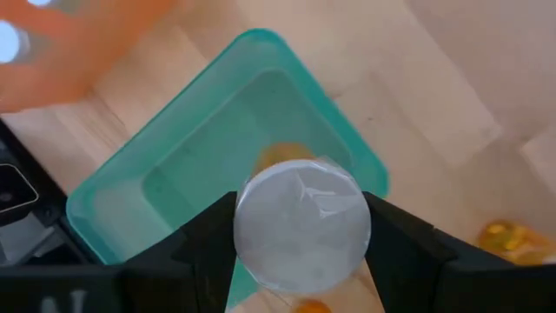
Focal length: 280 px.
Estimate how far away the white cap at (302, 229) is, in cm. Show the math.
True size ~ 4.4 cm
Opposite edges: (302, 160), (302, 292)
Apparent size = 292 - 160 = 132 px
Depth = focal length * true size / apparent size = 280 * 4.4 / 132 = 9.3 cm
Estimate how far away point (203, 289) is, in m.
0.064
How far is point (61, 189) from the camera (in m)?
0.265
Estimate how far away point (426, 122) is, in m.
0.213
